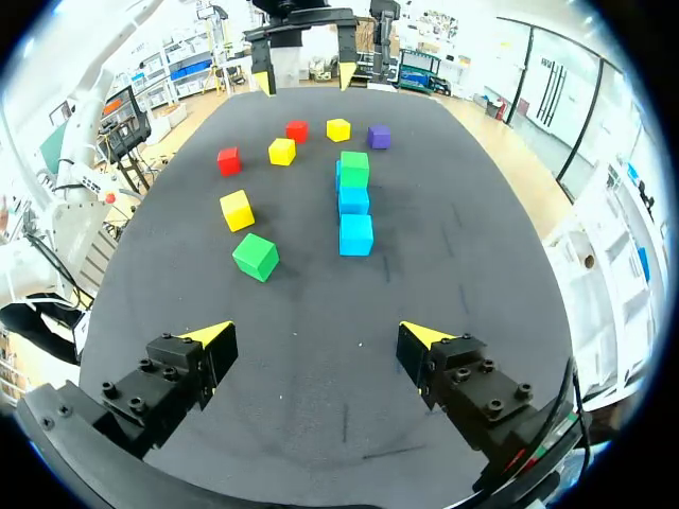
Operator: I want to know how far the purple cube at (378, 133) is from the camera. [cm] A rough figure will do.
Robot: ~32 cm.
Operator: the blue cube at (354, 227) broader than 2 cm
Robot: Yes.
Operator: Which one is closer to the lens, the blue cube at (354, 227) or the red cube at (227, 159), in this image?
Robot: The blue cube.
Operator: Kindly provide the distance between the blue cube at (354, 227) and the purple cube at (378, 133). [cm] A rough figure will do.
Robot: ~21 cm.
